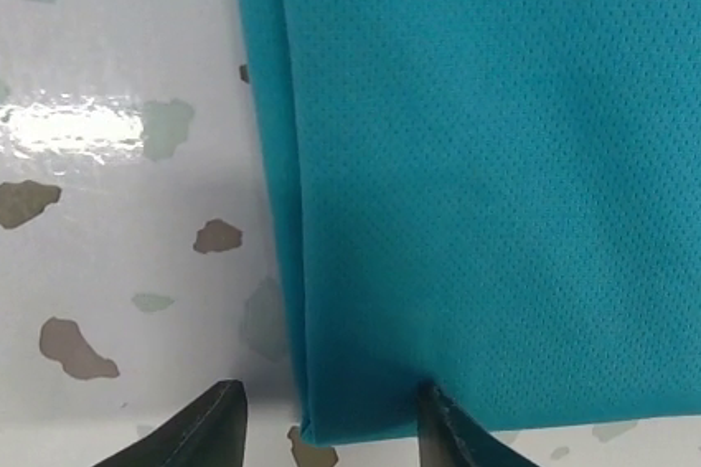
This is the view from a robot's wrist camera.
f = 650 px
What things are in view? A teal piece of fabric, a speckled glossy surface and two dark gripper fingers are in view.
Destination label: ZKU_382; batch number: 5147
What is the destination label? The destination label is ZKU_382.
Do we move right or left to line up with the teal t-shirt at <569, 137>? right
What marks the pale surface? It has scattered irregular brown and pale green patches.
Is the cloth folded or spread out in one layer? It appears folded, with layered edges visible along its left side.
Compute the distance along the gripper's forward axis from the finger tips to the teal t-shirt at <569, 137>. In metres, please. approximately 0.026 m
